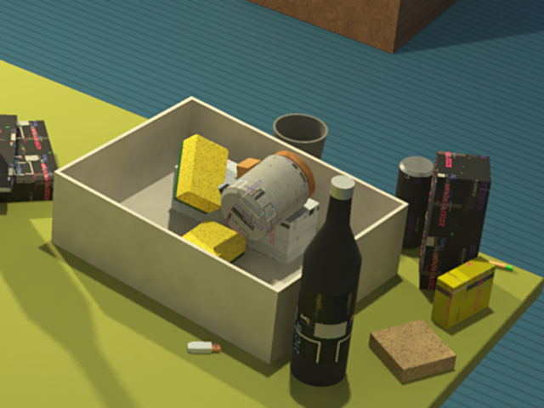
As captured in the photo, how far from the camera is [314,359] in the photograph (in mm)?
2797

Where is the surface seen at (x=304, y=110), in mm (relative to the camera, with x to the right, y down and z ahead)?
(79, -226, 5110)

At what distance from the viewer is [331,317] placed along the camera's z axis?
2.759m

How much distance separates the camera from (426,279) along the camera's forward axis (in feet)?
9.907

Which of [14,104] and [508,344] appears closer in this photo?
[14,104]

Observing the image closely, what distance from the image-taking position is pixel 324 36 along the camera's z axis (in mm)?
5422

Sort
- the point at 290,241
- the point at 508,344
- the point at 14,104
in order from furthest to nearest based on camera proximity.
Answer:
the point at 508,344
the point at 14,104
the point at 290,241

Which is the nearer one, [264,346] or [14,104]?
[264,346]

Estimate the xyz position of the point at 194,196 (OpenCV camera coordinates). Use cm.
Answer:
(-11.1, -1.0, 303.1)

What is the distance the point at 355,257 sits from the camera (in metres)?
2.731

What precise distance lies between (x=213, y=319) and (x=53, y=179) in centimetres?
31.2

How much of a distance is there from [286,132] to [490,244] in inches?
62.95

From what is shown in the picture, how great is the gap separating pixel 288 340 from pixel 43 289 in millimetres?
354

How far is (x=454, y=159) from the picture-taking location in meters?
2.965

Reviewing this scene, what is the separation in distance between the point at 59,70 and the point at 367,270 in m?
2.315

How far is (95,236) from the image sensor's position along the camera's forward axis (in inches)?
117.14

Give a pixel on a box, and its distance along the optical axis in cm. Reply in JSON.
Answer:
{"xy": [454, 214], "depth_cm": 295.7}

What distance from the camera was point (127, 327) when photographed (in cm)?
289.0
